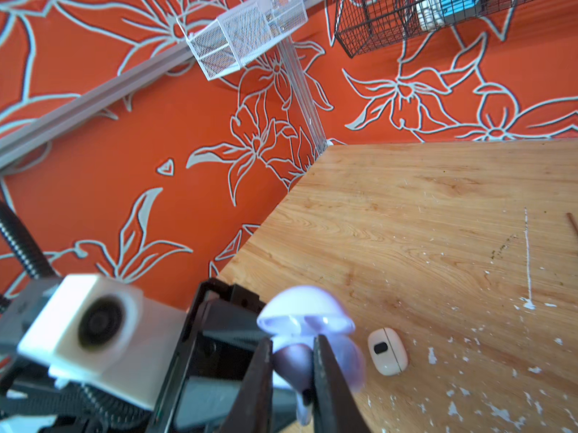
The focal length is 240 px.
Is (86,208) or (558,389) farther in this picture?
(86,208)

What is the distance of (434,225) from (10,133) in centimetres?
74.3

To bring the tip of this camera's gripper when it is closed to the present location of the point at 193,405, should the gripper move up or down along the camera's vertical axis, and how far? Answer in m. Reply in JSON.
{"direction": "down", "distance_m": 0.043}

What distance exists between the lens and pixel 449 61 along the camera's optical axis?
1.691ft

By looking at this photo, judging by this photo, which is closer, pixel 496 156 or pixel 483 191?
pixel 483 191

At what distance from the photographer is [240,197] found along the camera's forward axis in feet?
2.358

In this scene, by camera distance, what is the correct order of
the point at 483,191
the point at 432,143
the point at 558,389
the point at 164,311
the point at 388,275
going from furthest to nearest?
the point at 432,143
the point at 483,191
the point at 388,275
the point at 558,389
the point at 164,311

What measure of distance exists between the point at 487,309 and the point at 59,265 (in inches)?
28.14

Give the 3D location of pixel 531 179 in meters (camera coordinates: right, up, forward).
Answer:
(0.442, 0.064, 0.430)

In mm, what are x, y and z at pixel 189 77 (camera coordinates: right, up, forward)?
(-234, 307, 568)

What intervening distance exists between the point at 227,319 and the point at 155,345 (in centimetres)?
4.4

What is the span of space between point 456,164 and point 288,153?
1.587 ft

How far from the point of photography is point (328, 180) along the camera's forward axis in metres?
0.716

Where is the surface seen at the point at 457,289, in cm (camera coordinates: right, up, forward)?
(25.4, -10.2, 36.3)

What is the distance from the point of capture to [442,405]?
11.31 inches

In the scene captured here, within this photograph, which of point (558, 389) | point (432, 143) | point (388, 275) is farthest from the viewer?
point (432, 143)

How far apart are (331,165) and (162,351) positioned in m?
0.689

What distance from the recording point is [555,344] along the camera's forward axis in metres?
0.278

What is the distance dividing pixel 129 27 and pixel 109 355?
0.596 metres

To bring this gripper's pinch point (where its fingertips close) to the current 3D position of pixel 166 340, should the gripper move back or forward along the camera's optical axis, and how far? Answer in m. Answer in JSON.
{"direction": "forward", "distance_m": 0.060}

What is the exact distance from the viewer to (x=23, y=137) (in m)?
0.397

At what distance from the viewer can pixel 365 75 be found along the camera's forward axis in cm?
65.0

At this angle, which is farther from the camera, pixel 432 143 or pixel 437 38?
pixel 432 143

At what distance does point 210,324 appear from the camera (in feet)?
0.493

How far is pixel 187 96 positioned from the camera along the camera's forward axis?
0.574 metres

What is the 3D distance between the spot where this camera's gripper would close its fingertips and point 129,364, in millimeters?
97

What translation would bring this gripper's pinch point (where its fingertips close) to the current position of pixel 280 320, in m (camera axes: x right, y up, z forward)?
(-0.005, 0.001, 0.022)
